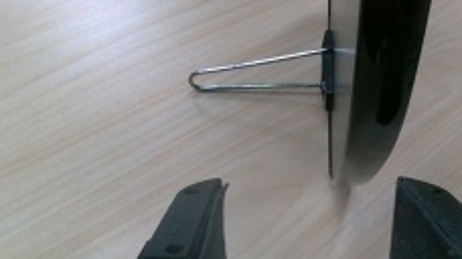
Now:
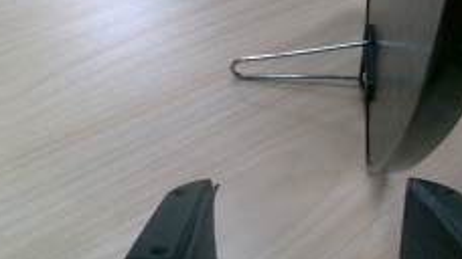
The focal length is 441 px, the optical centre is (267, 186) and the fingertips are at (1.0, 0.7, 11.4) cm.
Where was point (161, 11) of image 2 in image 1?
[121, 22]
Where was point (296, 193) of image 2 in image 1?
[258, 207]
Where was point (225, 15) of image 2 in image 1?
[186, 24]
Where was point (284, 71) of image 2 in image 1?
[244, 82]
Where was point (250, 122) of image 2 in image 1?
[210, 136]
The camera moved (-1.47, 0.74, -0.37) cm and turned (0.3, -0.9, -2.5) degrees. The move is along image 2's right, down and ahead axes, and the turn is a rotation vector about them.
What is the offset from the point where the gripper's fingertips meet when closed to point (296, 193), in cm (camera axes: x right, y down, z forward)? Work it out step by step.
Match in image 1: (258, 207)
Lens distortion: small
Corrected for the turn = (258, 207) rotated by (-0.3, 0.9, 2.5) degrees = (264, 209)
Parallax in x = 264 − 296 = -32 px
Pixels from centre = 264 − 267 = -3 px
Depth = (focal length × move right − pixels from centre × move ahead) ÷ parallax = (441 × (-1.47) − (-3) × (-0.37)) ÷ (-32) = (-648.27 − 1.11) ÷ (-32) = -649.38 ÷ (-32) = 20.3 cm
Right of the camera = (x − centre x) × depth ÷ focal length = (296 − 267) × 20.3 ÷ 441 = 1.3 cm
Down from the camera = (y − centre y) × depth ÷ focal length = (193 − 186) × 20.3 ÷ 441 = 0.3 cm
Offset = (right, down, depth) − fingertips = (1.3, 0.3, 20.3) − (1.0, 0.7, 11.4) = (0.3, -0.4, 8.9) cm
Would the fingertips close on that exact spot? no
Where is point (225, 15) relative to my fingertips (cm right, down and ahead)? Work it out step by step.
Match in image 1: (186, 24)
Lens distortion: small
Corrected for the turn = (186, 24) rotated by (-0.3, 0.9, 2.5) degrees = (200, 24)
Parallax in x = 200 − 225 = -25 px
Pixels from centre = 200 − 267 = -67 px
Depth = (focal length × move right − pixels from centre × move ahead) ÷ parallax = (441 × (-1.47) − (-67) × (-0.37)) ÷ (-25) = (-648.27 − 24.79) ÷ (-25) = -673.06 ÷ (-25) = 26.9 cm
Right of the camera = (x − centre x) × depth ÷ focal length = (225 − 267) × 26.9 ÷ 441 = -2.6 cm
Down from the camera = (y − centre y) × depth ÷ focal length = (15 − 186) × 26.9 ÷ 441 = -10.4 cm
Offset = (right, down, depth) − fingertips = (-2.6, -10.4, 26.9) − (1.0, 0.7, 11.4) = (-3.6, -11.1, 15.5) cm
Would the fingertips close on that exact spot? no
